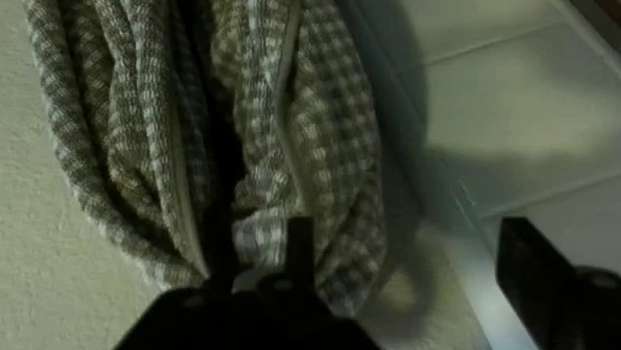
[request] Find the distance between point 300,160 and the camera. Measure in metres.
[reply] It's 0.235 m away.
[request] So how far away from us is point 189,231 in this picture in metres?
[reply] About 0.226 m from the camera.
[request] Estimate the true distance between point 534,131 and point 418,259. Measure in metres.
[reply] About 0.091 m.
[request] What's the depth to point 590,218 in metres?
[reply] Depth: 0.267 m.
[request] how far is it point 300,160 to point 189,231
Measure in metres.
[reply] That's roughly 0.053 m.
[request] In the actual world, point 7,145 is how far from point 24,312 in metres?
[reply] About 0.130 m apart.
